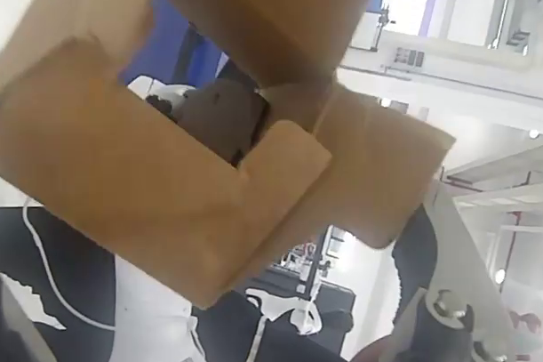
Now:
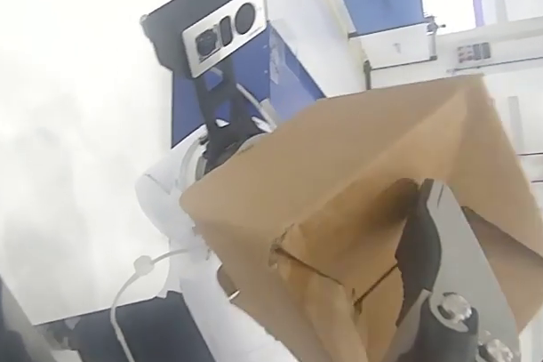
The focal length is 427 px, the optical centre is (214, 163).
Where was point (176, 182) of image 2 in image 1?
hidden
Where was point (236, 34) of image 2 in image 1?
hidden
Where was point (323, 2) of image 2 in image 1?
out of view
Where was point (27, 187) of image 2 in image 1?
out of view
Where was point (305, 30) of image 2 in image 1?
out of view
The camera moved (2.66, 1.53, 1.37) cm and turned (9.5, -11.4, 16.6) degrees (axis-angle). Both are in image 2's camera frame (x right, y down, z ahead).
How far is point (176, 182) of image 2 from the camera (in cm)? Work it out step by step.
Same point in image 1: hidden, so can't triangulate
Depth by eye ≈ 33.7 cm
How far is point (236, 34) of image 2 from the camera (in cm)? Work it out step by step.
Same point in image 1: hidden, so can't triangulate
Depth by eye ≈ 24.9 cm
